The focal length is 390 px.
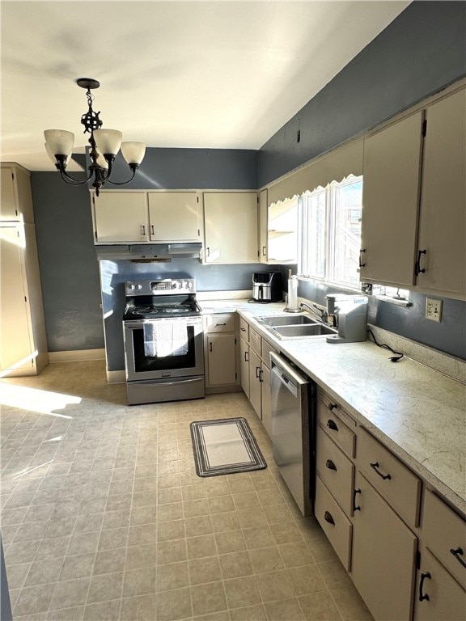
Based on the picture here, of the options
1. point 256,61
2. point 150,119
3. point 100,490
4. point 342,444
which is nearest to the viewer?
point 342,444

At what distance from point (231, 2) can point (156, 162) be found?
2.53m

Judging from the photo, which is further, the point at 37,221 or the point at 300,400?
the point at 37,221

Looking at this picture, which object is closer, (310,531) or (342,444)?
(342,444)

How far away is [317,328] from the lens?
9.53 feet

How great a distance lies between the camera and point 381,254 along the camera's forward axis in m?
1.81

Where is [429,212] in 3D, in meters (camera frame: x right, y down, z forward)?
(0.75, -0.38, 1.49)

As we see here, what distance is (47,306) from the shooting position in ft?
16.8

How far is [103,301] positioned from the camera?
4.18 meters

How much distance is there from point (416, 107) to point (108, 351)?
373 cm

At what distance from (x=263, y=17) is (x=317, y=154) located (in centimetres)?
106

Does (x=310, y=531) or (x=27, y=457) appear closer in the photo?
(x=310, y=531)

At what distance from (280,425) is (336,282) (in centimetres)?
119

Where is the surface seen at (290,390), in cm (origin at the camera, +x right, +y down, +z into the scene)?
(31, 43, 210)

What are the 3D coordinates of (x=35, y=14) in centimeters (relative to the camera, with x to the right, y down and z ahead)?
(-84, -125, 164)

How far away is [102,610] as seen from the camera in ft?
5.53

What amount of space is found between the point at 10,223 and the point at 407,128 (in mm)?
4257

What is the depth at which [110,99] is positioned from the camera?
2.60 m

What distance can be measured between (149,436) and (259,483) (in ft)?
3.56

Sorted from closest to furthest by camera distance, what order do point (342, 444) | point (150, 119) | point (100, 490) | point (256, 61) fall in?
point (342, 444), point (256, 61), point (100, 490), point (150, 119)

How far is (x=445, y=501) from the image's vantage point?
1.07 metres

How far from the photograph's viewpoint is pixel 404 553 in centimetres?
124

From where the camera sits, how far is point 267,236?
12.6 feet
